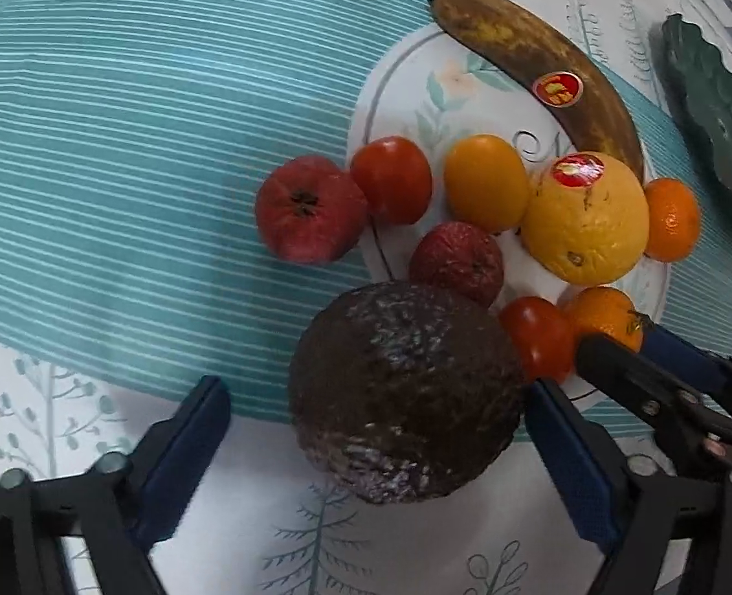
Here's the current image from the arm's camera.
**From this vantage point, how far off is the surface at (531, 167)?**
16.5cm.

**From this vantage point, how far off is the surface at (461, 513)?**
14.3cm.

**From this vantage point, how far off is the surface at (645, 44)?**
22.3cm.

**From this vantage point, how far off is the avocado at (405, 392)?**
8.1cm.

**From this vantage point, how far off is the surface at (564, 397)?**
9.5cm.

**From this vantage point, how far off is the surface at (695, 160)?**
22.1cm.

